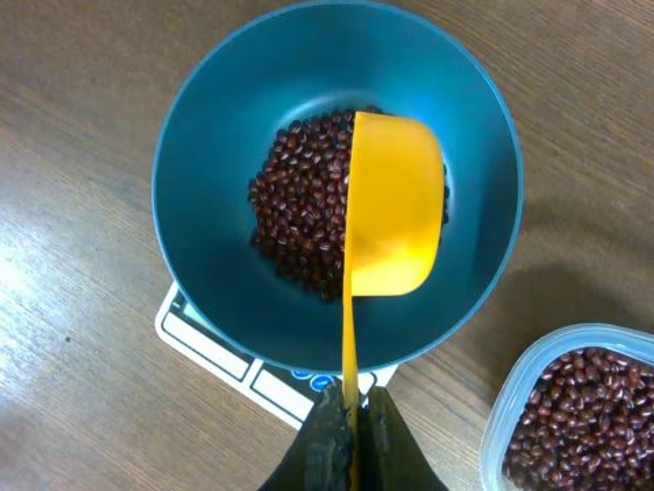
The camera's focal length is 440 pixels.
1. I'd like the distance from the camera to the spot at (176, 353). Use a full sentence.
The spot at (176, 353) has a depth from the camera of 32.2 cm.
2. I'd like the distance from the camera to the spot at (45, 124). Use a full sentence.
The spot at (45, 124) has a depth from the camera of 34.2 cm.
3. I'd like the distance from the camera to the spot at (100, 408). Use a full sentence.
The spot at (100, 408) has a depth from the camera of 33.3 cm.
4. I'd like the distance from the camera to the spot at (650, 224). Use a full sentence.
The spot at (650, 224) has a depth from the camera of 26.4 cm.
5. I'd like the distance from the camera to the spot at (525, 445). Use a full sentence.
The spot at (525, 445) has a depth from the camera of 22.9 cm.
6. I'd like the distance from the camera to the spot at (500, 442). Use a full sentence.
The spot at (500, 442) has a depth from the camera of 20.9 cm.
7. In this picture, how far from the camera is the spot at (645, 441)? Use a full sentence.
The depth of the spot at (645, 441) is 23.8 cm.
